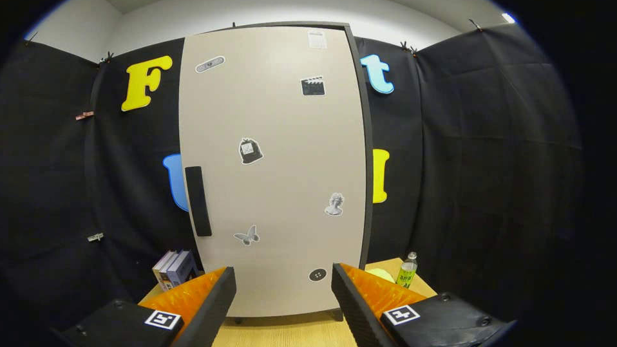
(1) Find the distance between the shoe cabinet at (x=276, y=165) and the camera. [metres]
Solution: 0.390 m
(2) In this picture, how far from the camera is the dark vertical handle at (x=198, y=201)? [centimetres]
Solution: 36.1 cm
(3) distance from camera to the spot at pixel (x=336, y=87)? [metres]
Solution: 0.385 m
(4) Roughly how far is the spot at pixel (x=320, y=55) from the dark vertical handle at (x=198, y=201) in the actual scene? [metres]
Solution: 0.419 m
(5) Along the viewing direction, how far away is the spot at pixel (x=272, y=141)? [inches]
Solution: 15.1 in
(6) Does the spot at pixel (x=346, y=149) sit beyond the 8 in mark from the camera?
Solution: Yes
